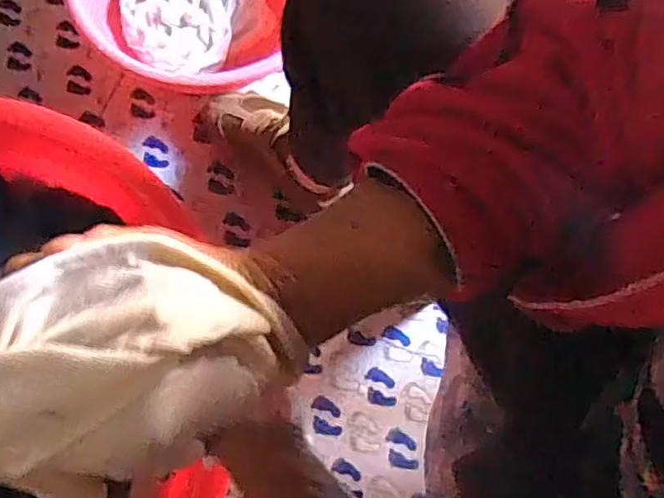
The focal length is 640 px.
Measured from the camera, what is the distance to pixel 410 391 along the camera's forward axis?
0.843 meters

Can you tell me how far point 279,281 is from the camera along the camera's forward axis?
0.334 metres

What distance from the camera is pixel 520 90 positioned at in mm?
330

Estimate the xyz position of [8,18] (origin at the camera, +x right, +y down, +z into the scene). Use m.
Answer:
(-0.508, -0.363, 0.937)

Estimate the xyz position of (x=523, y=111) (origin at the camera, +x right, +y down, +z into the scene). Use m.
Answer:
(0.091, -0.067, 0.330)

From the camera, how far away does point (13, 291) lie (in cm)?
24.5

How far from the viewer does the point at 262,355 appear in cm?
29.6

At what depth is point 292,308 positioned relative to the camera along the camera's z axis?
1.102ft

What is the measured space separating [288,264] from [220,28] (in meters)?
0.680

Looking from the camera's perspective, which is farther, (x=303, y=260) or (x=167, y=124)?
(x=167, y=124)

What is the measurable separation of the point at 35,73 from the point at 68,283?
78.7cm

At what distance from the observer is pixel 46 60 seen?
0.926 metres

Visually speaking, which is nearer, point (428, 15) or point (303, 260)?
point (303, 260)

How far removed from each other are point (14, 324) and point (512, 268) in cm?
24.3

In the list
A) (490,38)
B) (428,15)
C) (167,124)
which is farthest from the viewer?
(167,124)

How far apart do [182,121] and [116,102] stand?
111mm

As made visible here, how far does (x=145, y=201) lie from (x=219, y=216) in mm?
241

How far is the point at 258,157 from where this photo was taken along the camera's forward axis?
0.873 m

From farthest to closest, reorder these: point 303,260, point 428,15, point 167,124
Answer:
point 167,124 → point 428,15 → point 303,260

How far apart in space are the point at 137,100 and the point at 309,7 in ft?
1.717

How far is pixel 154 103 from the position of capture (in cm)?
90.7

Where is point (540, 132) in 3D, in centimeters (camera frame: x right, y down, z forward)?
(9.9, -5.7, 33.2)
